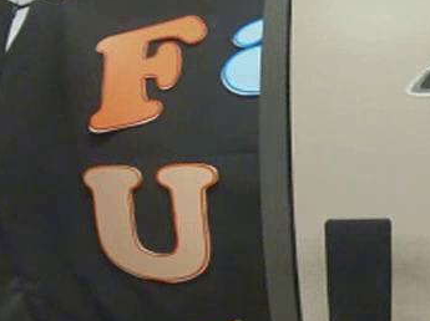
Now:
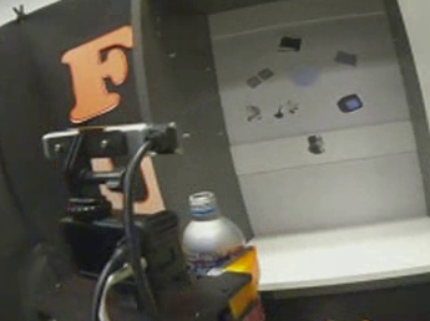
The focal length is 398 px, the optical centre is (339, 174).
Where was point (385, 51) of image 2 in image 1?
out of view
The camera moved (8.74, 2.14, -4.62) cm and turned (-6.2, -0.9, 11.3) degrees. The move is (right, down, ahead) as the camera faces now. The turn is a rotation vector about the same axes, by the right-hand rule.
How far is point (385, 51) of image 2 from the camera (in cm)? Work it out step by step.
Match in image 1: out of view, so can't triangulate
Estimated depth ≈ 90.8 cm
